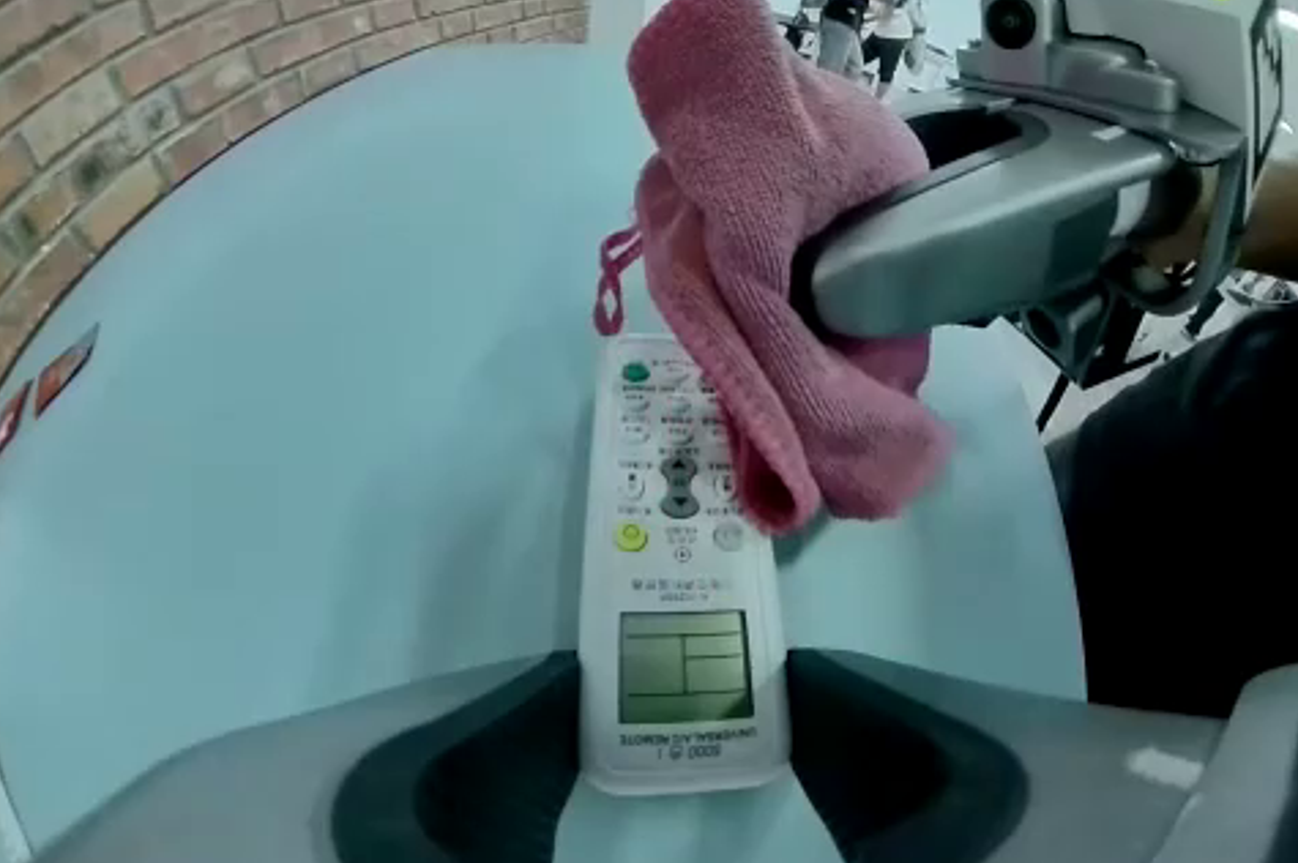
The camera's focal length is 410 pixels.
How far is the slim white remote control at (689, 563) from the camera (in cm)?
9.9
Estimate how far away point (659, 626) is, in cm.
8.9
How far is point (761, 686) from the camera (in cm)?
8.5
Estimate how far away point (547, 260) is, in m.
0.175
